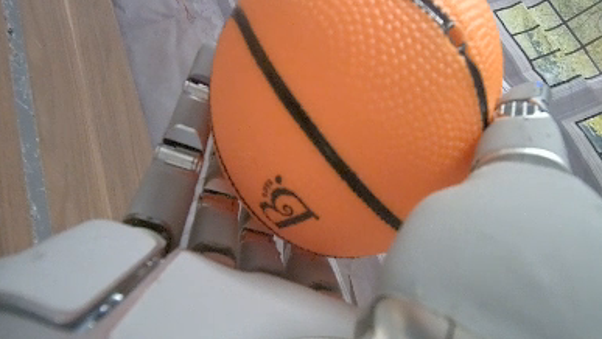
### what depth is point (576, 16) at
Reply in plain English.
Approximately 25.0 inches.

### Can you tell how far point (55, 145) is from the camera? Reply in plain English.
That's 12.3 inches.

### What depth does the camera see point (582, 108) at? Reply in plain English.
21.6 inches from the camera.

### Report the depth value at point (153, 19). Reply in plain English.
Its depth is about 27.1 inches.

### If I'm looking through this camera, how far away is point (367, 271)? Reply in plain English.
Close to 18.6 inches.

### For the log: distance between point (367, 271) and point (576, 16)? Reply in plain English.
roughly 23.0 inches

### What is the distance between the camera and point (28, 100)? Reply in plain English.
About 12.0 inches from the camera.

